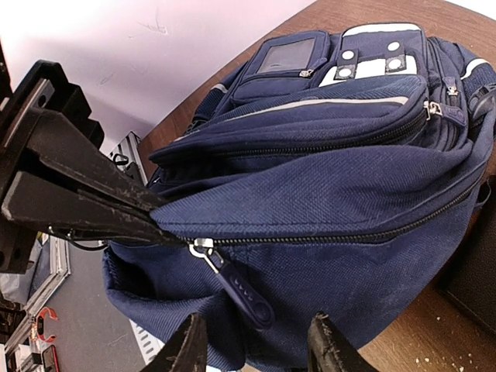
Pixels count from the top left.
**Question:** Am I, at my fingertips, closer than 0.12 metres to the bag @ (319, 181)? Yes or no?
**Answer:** yes

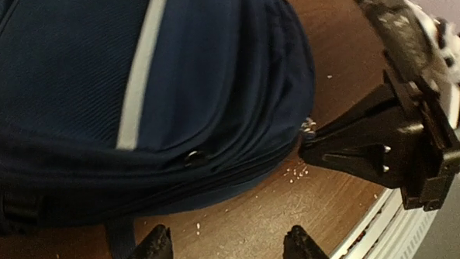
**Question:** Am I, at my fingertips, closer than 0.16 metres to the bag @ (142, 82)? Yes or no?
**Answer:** yes

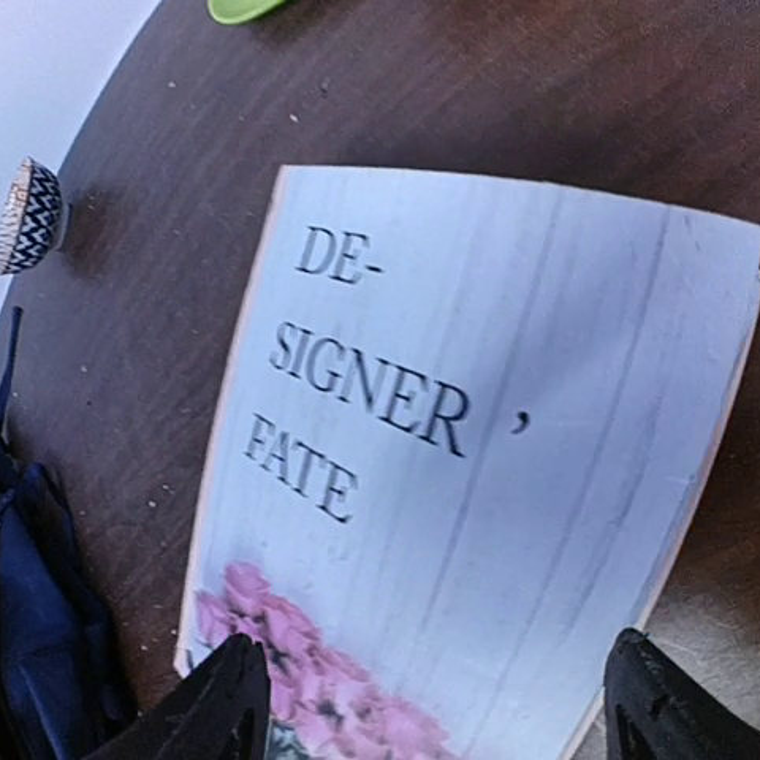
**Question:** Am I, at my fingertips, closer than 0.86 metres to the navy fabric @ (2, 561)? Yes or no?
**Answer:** yes

